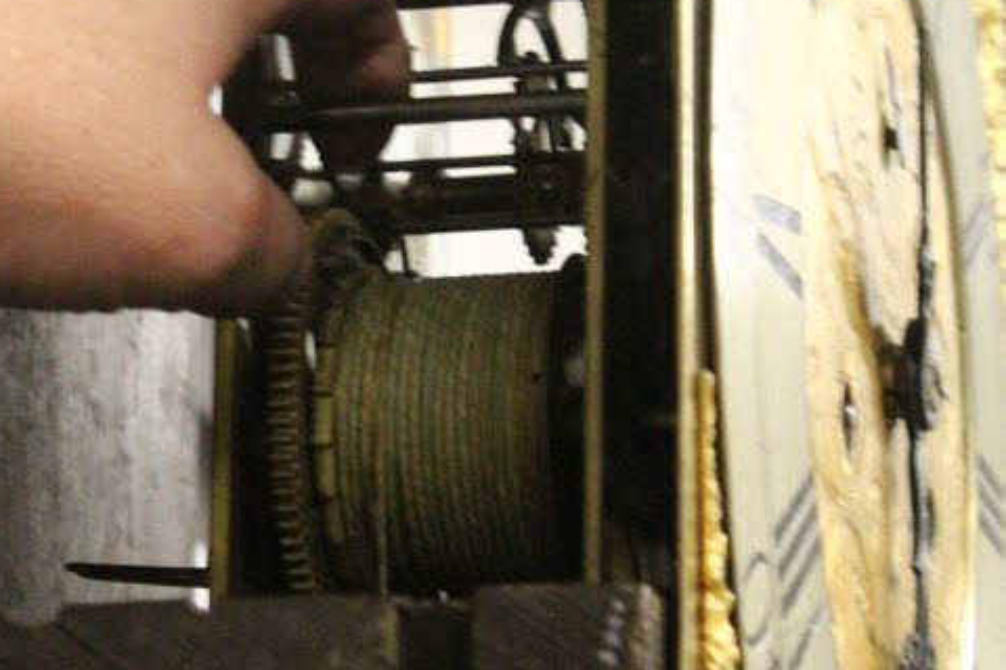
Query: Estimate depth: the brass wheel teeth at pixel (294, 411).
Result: 801 mm
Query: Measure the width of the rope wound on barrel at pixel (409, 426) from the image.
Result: 51 mm
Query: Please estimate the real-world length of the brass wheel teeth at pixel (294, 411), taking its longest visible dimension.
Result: 68 mm
